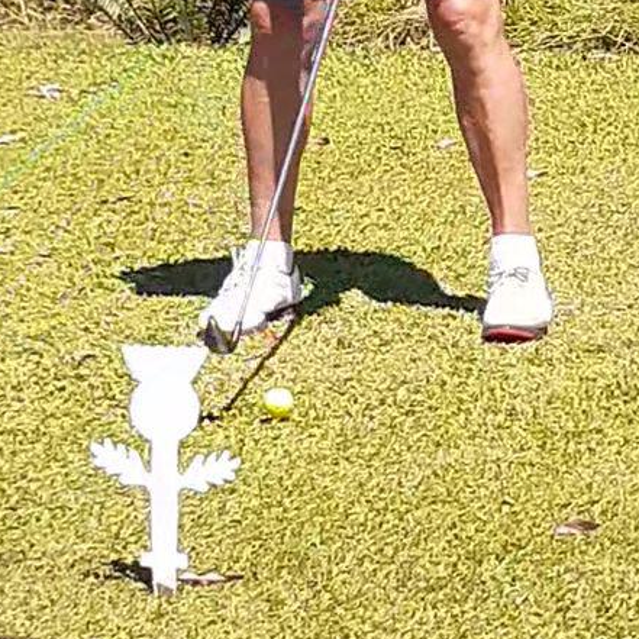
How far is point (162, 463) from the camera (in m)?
3.078
